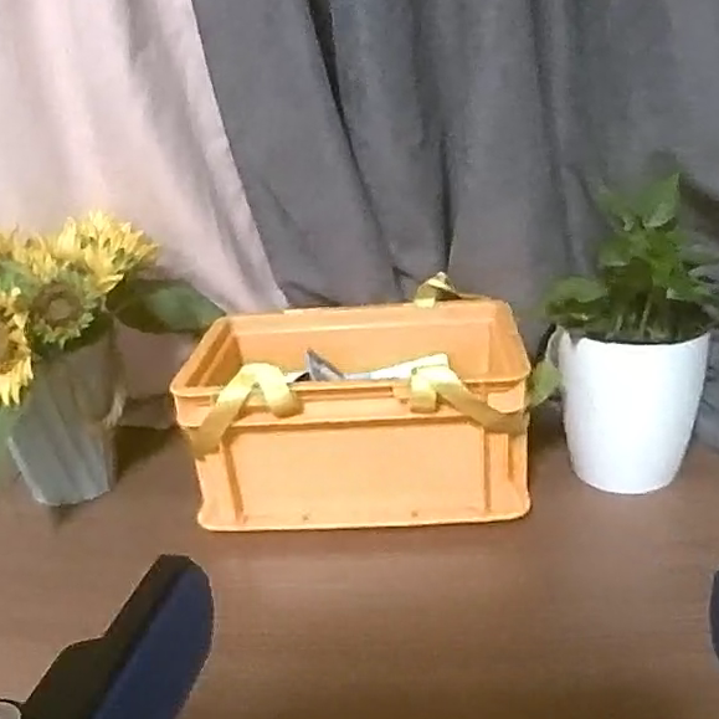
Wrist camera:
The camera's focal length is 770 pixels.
Input: To drag the green plant toward the middle of the image, which side of it do you hold, right or left? Return JSON.
Output: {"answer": "left"}
Input: If the robot turned its wrist camera as little as possible so that the green plant just slipped out of view, would it turn left or right? Return JSON.
Output: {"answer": "left"}
